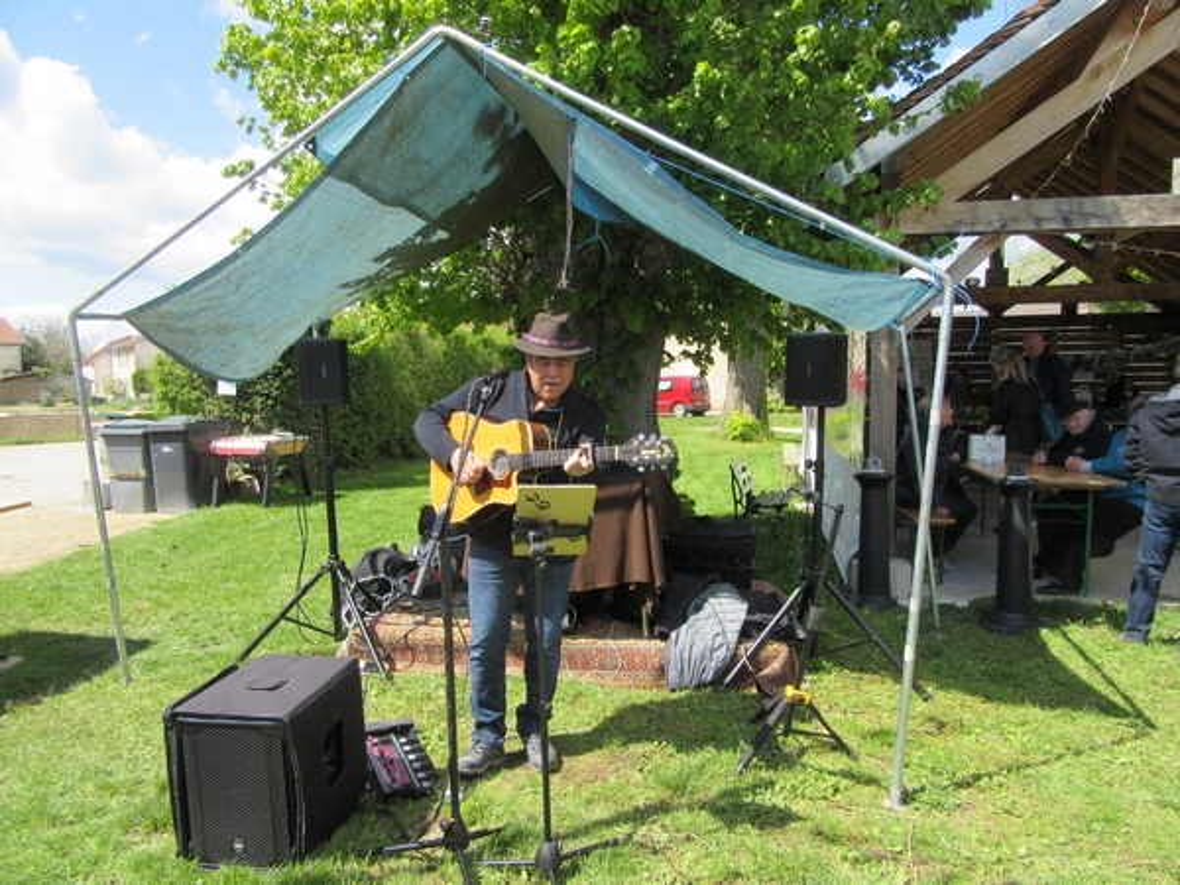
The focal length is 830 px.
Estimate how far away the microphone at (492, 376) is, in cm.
346.1
